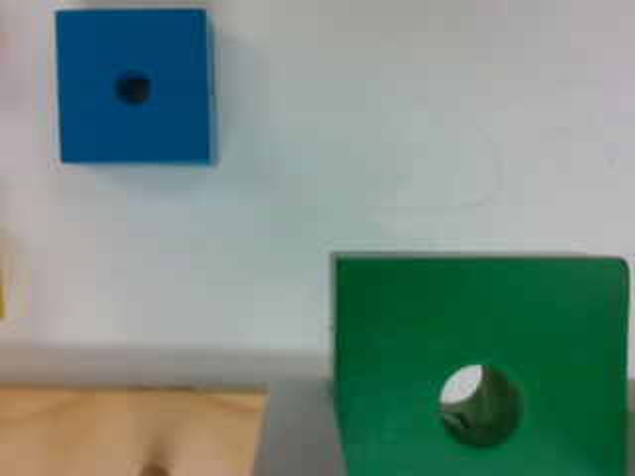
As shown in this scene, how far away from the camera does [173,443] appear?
306 millimetres

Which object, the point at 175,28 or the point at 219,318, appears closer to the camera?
the point at 175,28

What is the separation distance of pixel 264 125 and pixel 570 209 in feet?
0.535

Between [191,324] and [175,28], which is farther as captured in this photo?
[191,324]

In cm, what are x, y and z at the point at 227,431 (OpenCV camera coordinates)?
(-4.6, 9.7, 30.4)

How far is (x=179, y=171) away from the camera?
311 millimetres

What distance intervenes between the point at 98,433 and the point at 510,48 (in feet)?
0.931

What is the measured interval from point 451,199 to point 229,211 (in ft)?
0.377

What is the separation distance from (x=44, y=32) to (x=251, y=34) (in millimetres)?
103

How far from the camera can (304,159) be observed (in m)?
0.312

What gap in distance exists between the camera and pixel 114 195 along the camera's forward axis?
12.26 inches

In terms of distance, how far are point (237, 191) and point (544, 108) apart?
0.163 metres

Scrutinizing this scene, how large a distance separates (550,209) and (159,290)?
20.6cm

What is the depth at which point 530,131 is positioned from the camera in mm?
314

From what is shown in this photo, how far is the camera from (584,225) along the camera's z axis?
0.317 meters

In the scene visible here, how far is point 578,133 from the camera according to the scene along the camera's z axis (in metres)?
0.314

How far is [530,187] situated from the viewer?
31.5 cm

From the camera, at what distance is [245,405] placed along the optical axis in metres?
0.301

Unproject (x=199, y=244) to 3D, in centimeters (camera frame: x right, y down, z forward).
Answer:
(-6.2, 0.4, 31.4)

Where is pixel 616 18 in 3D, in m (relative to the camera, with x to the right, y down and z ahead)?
(0.151, -0.111, 0.312)

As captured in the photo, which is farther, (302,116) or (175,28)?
(302,116)
